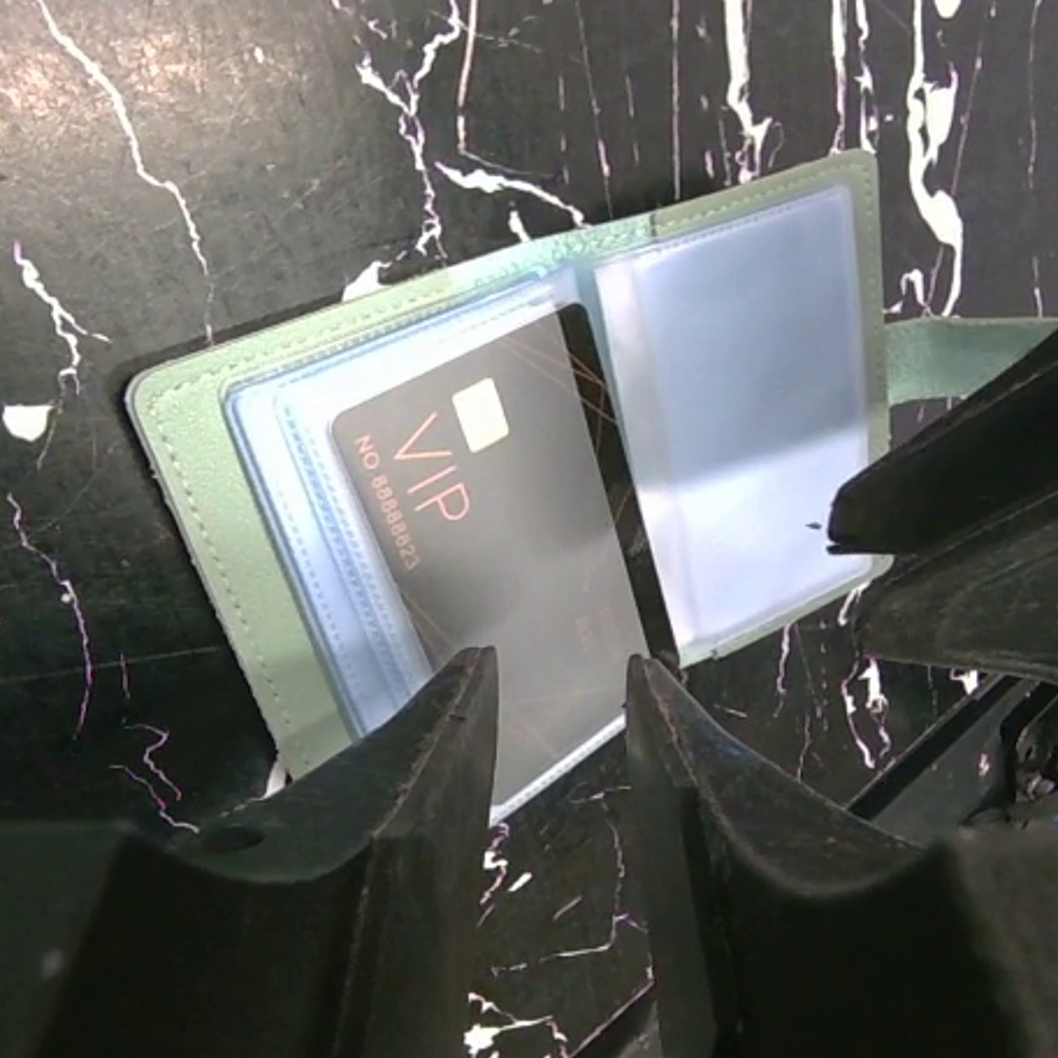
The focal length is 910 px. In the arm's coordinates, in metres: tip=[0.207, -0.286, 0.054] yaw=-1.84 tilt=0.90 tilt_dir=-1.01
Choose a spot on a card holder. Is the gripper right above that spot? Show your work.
Card holder: pixel (729, 307)
Where the gripper would land: (463, 631)
Gap right in the picture ≈ 0.061 m
Gap up in the picture ≈ 0.058 m
Picture right, in the arm's axes = (cos(yaw), sin(yaw)) = (cos(-1.84), sin(-1.84)) = (-0.266, -0.964)
Picture up, in the arm's axes = (-sin(yaw), cos(yaw)) = (0.964, -0.266)
Move = gap right × picture right + gap up × picture up = 0.061 × (-0.266, -0.964) + 0.058 × (0.964, -0.266) = (0.040, -0.074) m
Target = tip + move = (0.207, -0.286) + (0.040, -0.074) = (0.247, -0.360) m
Length of the move = √(0.040² + (-0.074)²) = 0.084 m
Lined up (within 0.02 m)? 0.084 ≥ 0.02, so no
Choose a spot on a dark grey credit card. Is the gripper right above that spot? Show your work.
Dark grey credit card: pixel (476, 469)
Where the gripper would land: (463, 631)
Gap right in the picture ≈ 0.004 m
Gap up in the picture ≈ 0.029 m
Picture right, in the arm's axes = (cos(yaw), sin(yaw)) = (cos(-1.84), sin(-1.84)) = (-0.266, -0.964)
Picture up, in the arm's axes = (-sin(yaw), cos(yaw)) = (0.964, -0.266)
Move = gap right × picture right + gap up × picture up = 0.004 × (-0.266, -0.964) + 0.029 × (0.964, -0.266) = (0.027, -0.012) m
Target = tip + move = (0.207, -0.286) + (0.027, -0.012) = (0.234, -0.298) m
Length of the move = √(0.027² + (-0.012)²) = 0.030 m
Lined up (within 0.02 m)? 0.030 ≥ 0.02, so no
